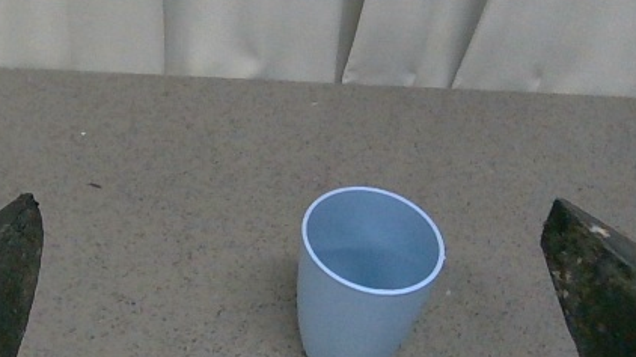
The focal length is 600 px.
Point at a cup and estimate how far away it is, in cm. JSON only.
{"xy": [373, 252], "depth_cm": 38.2}
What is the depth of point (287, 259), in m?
0.452
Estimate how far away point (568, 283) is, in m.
0.092
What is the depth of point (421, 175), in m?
0.545
